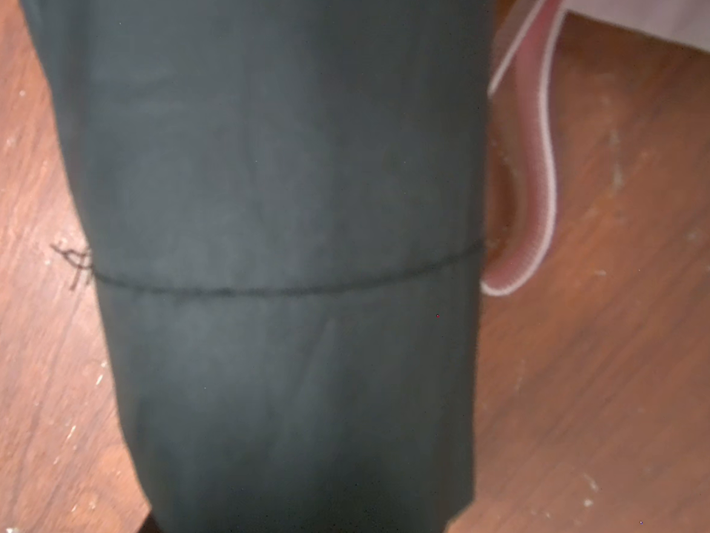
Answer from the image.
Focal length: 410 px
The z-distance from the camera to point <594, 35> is 8.8 centimetres.
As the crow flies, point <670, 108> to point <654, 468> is 8.0 centimetres.
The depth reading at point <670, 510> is 11.8 centimetres.
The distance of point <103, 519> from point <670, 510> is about 15.4 centimetres.
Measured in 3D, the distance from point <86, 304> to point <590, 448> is 13.1 centimetres.
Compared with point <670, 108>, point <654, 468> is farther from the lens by 2.2 centimetres.
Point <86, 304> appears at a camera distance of 9.5 centimetres.
